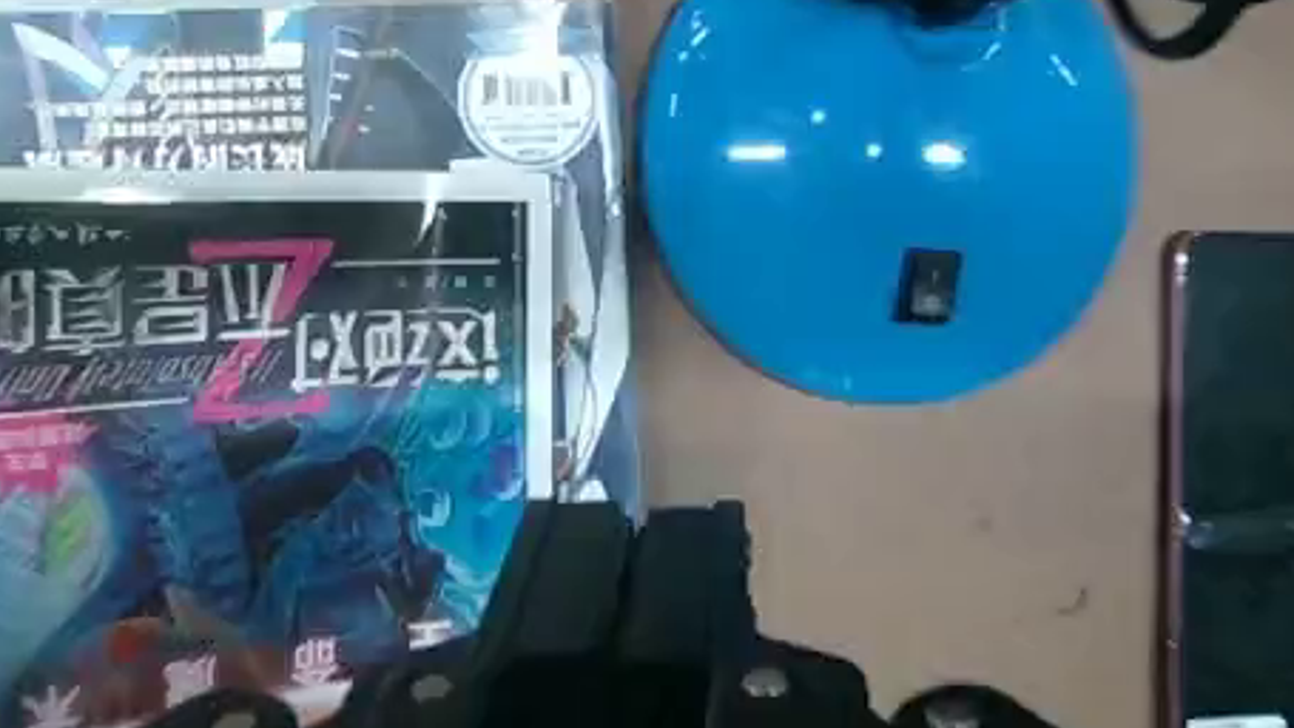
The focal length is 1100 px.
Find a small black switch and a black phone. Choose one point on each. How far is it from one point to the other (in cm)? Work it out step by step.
Small black switch: at (931, 271), depth ≈ 26.7 cm
Black phone: at (1284, 322), depth ≈ 31.8 cm
Gap in the image plane ≈ 11.5 cm
Depth gap = 31.8 − 26.7 = 5.1 cm
Straight-line distance = √(gap in the image plane² + depth gap²) = √(11.5² + 5.1²) = 12.6 cm
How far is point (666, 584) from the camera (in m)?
0.124
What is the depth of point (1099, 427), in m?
0.314
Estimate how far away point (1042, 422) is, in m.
0.311
